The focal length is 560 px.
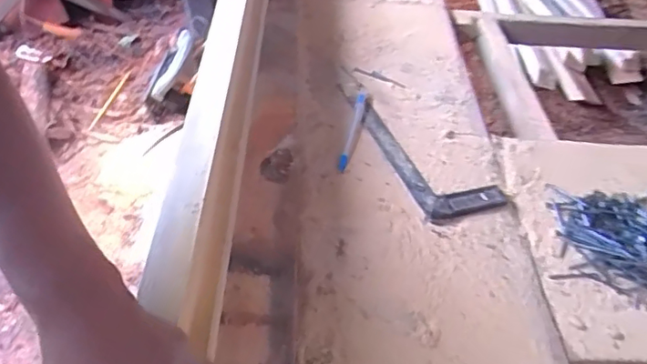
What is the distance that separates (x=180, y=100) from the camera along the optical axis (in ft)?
6.137

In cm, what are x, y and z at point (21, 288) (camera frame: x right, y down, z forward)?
(-16.8, 6.0, 30.9)

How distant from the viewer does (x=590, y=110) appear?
7.197 feet

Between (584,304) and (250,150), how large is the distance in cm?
37.2

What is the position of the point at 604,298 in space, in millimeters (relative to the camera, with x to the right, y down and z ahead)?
(281, 117, 571)

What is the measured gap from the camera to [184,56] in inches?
74.39

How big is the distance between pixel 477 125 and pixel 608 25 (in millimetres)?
456

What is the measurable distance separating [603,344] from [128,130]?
5.427ft

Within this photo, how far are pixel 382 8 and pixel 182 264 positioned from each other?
66.0cm

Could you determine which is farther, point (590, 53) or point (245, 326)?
point (590, 53)

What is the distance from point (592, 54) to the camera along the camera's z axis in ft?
7.305

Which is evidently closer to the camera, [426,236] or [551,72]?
[426,236]

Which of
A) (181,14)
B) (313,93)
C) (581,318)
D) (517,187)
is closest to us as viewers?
(581,318)

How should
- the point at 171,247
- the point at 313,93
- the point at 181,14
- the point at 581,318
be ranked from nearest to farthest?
the point at 171,247 → the point at 581,318 → the point at 313,93 → the point at 181,14

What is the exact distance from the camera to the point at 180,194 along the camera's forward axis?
0.442 m

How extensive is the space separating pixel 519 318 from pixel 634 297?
0.431ft

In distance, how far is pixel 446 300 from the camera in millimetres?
544

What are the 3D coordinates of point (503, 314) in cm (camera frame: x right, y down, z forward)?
(17.1, 12.6, 54.1)

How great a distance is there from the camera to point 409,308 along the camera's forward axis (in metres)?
0.532

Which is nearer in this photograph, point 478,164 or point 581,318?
point 581,318

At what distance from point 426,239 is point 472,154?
0.544 feet

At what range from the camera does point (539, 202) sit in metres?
0.660

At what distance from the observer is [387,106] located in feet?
2.445
